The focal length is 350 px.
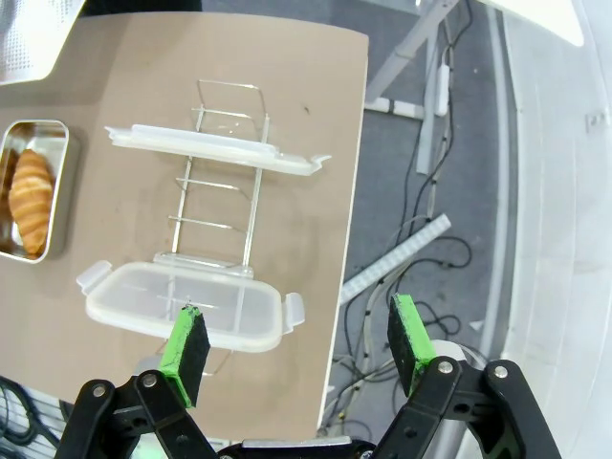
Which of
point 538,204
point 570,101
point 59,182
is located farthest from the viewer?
point 538,204

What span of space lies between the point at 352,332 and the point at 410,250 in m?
0.391

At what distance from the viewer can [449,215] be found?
1.358 meters

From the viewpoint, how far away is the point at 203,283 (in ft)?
1.263

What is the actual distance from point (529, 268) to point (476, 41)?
1.160 m

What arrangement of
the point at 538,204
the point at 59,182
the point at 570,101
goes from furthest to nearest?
the point at 538,204 > the point at 570,101 > the point at 59,182

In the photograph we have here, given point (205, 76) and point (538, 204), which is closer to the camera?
point (205, 76)

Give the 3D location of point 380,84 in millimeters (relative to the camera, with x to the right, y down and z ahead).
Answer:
(224, -476, 1021)

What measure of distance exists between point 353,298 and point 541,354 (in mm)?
801

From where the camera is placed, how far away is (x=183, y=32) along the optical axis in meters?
0.437

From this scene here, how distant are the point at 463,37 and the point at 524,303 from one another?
131.3 cm

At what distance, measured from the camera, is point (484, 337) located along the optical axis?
132.5 cm

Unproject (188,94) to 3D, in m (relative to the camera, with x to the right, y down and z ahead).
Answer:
(-0.166, -0.192, 0.431)

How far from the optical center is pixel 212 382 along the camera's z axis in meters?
0.405

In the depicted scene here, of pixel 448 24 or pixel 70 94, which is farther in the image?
pixel 448 24

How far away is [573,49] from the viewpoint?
0.935m

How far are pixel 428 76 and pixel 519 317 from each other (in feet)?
3.719

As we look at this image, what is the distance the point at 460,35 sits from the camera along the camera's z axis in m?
1.443

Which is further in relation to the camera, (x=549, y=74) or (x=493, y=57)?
(x=493, y=57)

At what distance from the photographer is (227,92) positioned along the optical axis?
1.428 ft

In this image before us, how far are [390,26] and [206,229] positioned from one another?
1.498 meters

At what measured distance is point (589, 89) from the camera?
2.922 ft

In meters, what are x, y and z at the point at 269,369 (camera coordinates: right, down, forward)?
(-0.051, 0.170, 0.412)
